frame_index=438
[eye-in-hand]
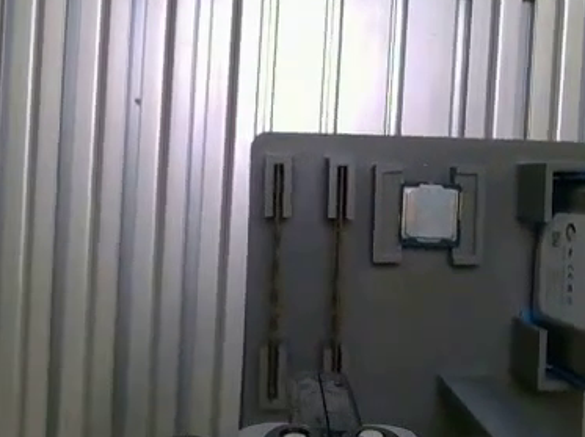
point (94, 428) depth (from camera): 37.7 centimeters
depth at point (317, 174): 36.7 centimeters
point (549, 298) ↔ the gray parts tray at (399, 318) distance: 8.5 centimeters
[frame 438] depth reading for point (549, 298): 35.3 centimeters
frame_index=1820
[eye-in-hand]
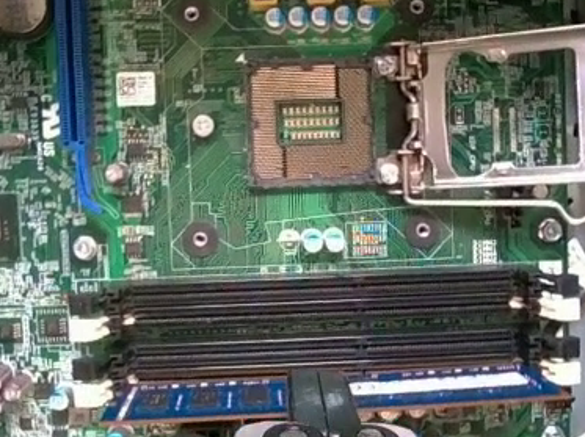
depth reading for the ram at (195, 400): 19.2 centimeters
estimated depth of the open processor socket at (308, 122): 20.7 centimeters
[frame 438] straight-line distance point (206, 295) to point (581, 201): 21.6 centimeters
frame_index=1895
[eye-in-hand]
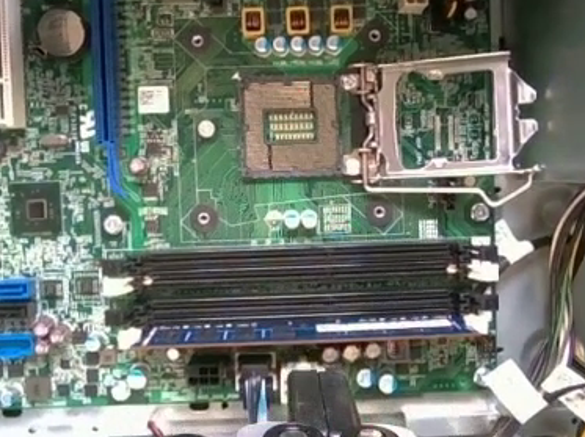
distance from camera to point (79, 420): 28.1 centimeters
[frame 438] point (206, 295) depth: 37.6 centimeters
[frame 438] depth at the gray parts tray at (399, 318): 37.5 centimeters
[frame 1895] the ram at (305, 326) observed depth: 25.6 centimeters
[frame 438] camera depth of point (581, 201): 32.3 centimeters
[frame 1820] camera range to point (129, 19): 20.3 centimeters
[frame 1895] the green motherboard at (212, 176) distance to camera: 26.4 centimeters
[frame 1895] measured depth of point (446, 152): 26.7 centimeters
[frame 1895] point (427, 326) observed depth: 24.9 centimeters
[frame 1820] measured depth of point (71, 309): 19.1 centimeters
